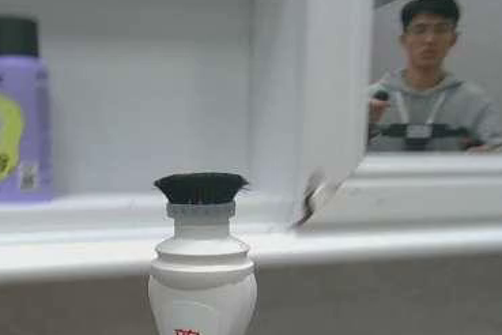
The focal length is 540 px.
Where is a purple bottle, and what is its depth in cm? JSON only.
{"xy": [14, 75], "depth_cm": 34.4}
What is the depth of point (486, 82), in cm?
44.2
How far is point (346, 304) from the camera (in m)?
0.522
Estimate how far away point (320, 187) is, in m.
0.369
